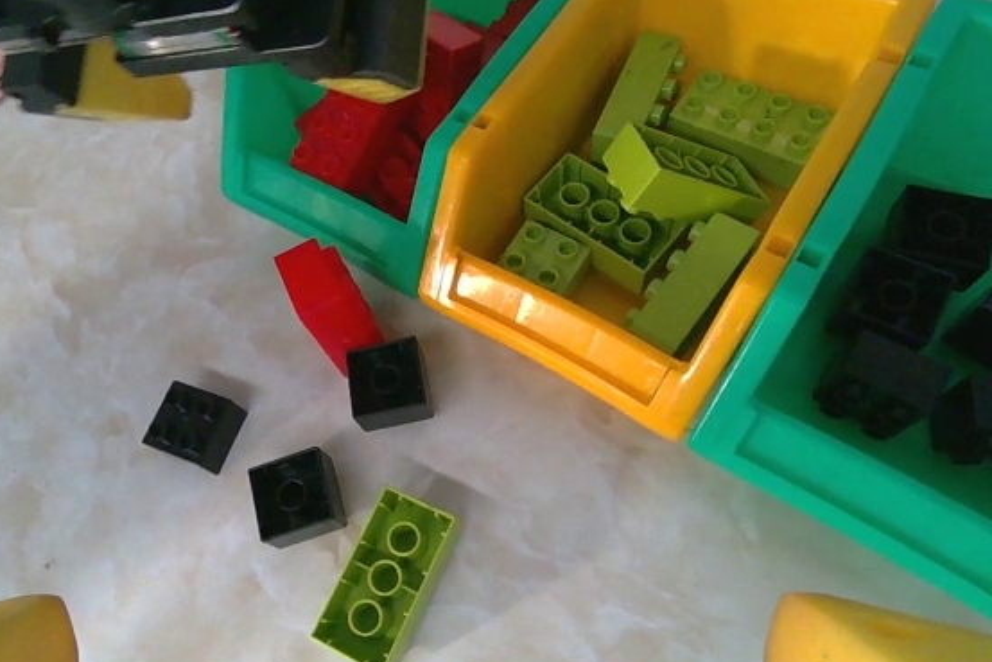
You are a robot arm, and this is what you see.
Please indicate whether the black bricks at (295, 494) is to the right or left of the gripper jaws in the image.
left

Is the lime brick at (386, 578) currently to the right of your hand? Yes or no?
no

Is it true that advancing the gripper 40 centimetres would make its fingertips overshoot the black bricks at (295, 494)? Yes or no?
yes

